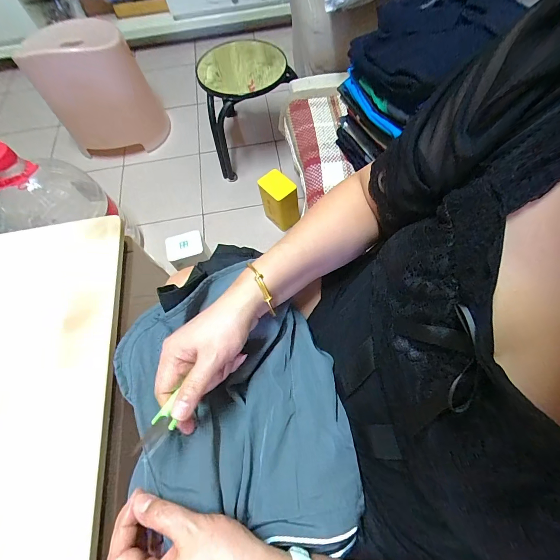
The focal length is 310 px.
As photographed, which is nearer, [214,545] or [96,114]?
[214,545]

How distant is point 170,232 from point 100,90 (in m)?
0.601

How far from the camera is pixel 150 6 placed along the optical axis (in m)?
1.618

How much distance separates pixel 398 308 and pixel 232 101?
942 mm

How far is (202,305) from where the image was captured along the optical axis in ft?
1.265

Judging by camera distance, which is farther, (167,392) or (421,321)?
(167,392)

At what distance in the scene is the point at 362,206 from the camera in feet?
1.217

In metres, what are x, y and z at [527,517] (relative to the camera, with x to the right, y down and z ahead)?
(0.144, 0.137, 0.180)

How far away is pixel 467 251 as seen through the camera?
22.5 cm

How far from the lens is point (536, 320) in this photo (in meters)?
0.198

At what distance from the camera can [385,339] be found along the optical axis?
274 millimetres

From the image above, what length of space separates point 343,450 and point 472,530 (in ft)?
0.406

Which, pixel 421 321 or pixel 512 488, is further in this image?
pixel 421 321

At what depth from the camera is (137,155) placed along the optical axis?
129.1 cm

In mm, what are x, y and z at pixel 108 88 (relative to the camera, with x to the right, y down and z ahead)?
(-637, -714, 1175)

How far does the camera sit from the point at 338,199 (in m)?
0.387

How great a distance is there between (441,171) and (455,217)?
0.051 m

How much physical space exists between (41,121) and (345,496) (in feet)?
6.075

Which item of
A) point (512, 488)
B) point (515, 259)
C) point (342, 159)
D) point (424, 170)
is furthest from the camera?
point (342, 159)

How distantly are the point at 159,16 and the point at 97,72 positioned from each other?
2.708 ft

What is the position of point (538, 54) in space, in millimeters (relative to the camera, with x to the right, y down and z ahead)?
(159, -139, 180)

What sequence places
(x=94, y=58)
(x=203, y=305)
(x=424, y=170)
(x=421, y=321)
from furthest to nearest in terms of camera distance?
1. (x=94, y=58)
2. (x=203, y=305)
3. (x=424, y=170)
4. (x=421, y=321)

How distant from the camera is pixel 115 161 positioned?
1.292m
